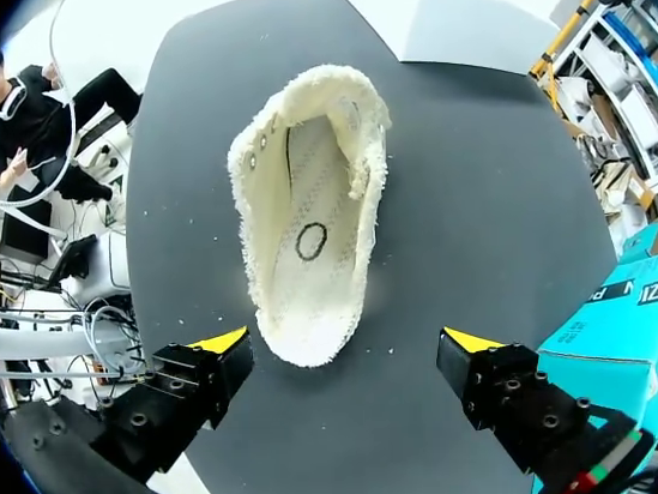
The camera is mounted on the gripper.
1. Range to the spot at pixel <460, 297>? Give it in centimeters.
Roughly 20.5 centimeters
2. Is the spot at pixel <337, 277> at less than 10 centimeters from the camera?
No
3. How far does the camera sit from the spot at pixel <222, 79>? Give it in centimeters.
Roughly 26.0 centimeters
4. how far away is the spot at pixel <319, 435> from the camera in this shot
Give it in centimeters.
Roughly 17.8 centimeters
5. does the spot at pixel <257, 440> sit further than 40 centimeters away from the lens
No
